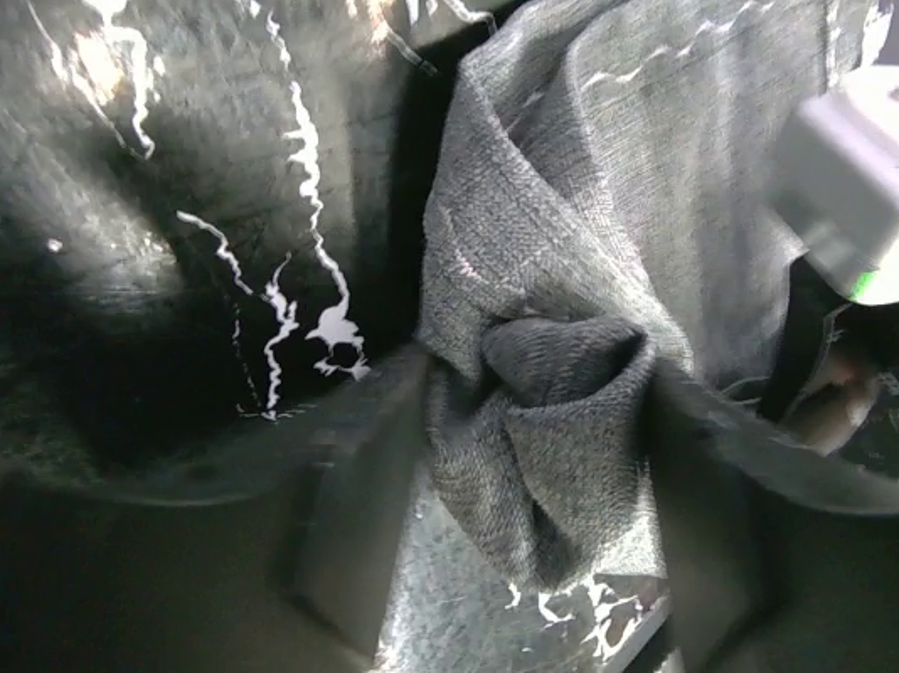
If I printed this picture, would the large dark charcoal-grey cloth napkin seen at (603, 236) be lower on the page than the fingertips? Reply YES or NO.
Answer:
NO.
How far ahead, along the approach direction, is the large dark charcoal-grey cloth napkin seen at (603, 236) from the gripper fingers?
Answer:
Roughly 1.0 cm.
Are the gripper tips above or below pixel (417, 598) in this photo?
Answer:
Above.
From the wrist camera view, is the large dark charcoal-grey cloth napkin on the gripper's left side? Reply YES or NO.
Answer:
NO.
